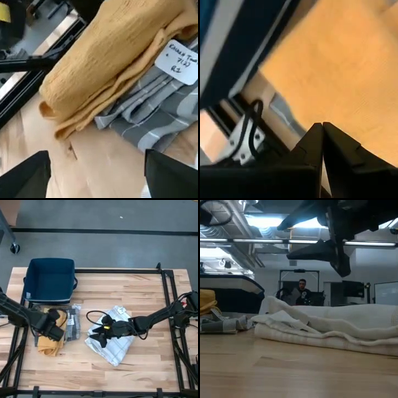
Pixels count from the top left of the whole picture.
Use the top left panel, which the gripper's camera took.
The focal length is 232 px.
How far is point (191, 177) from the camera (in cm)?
7.4
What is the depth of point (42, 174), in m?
0.088
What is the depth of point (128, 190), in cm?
25.0
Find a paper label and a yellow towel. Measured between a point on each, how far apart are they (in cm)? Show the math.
Paper label: pixel (180, 62), depth ≈ 25.4 cm
Yellow towel: pixel (120, 44), depth ≈ 27.8 cm
Gap in the image plane ≈ 6.9 cm
Depth gap = 27.8 − 25.4 = 2.4 cm
Total distance = √(gap in the image plane² + depth gap²) = √(6.9² + 2.4²) = 7.3 cm
